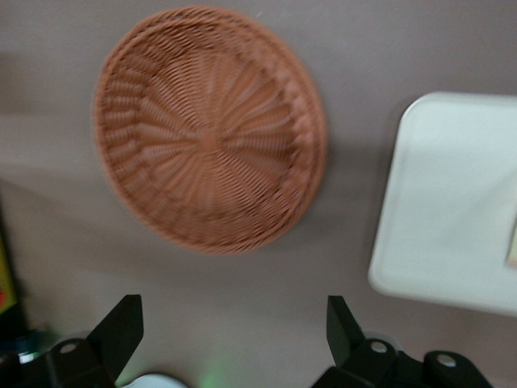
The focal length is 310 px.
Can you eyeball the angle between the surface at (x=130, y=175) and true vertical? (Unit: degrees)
31

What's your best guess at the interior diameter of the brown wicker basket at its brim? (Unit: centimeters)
27

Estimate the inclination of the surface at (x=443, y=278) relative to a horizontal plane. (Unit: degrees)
1

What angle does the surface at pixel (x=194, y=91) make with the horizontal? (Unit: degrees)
1

